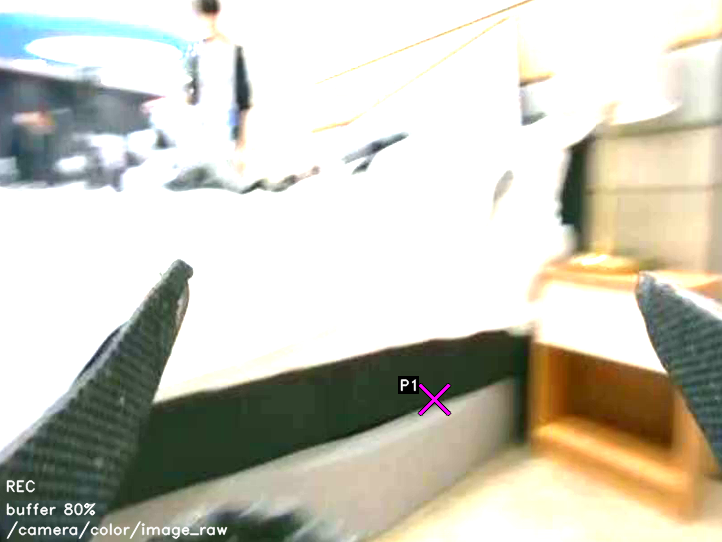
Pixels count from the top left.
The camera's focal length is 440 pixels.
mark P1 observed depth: 1.023 metres
